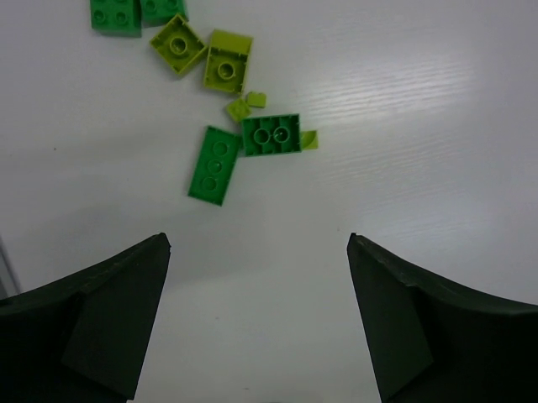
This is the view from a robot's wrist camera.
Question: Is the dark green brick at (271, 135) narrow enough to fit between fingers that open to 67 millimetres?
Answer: Yes

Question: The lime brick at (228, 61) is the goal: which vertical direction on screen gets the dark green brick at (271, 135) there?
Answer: Up

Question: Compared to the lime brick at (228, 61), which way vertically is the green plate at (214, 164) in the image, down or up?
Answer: Down

